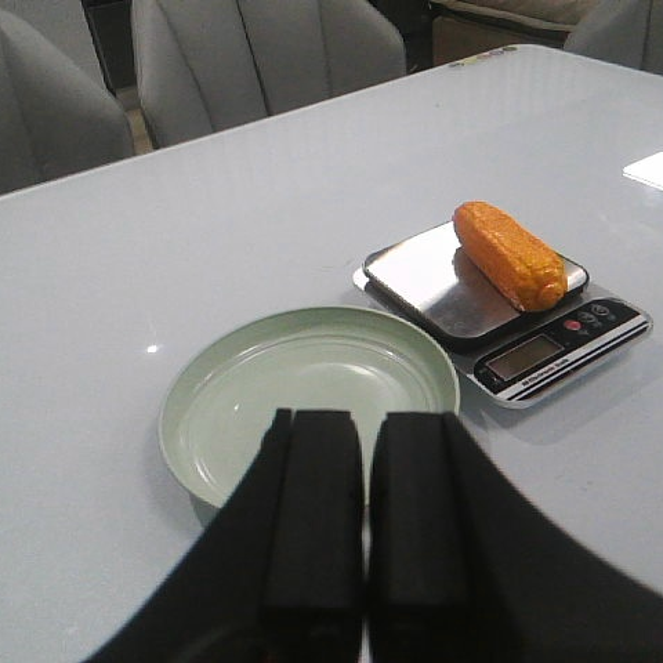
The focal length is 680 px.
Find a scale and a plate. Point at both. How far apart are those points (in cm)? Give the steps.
Scale: at (518, 355), depth ≈ 47.3 cm
Plate: at (363, 362), depth ≈ 50.3 cm
Offset across the image ≈ 10.8 cm
Depth offset = 50.3 - 47.3 = 3.0 cm
Distance = sqrt(offset across the image^2 + depth offset^2) = sqrt(10.8^2 + 3.0^2) = 11.2 cm
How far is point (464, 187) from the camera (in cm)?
73.9
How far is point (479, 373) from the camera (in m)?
0.460
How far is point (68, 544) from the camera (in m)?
0.403
